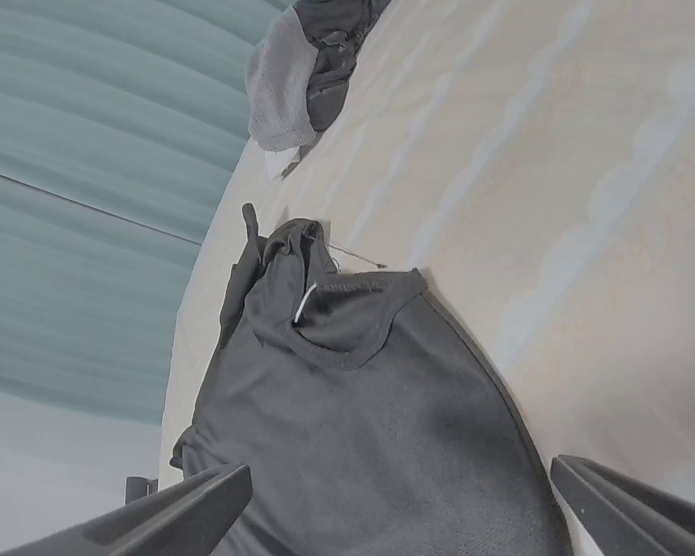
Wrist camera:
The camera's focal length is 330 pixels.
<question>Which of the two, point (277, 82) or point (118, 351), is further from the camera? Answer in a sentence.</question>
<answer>Comparing point (118, 351) and point (277, 82), the more distant object is point (118, 351).</answer>
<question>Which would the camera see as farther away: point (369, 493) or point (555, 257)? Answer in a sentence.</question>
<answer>Depth comparison of point (369, 493) and point (555, 257): the farther is point (369, 493).</answer>
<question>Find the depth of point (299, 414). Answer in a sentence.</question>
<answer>The distance from the camera to point (299, 414) comes out to 0.223 metres.</answer>
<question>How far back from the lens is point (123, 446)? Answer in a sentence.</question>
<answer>Relative to the camera, point (123, 446) sits at a depth of 2.006 metres.</answer>
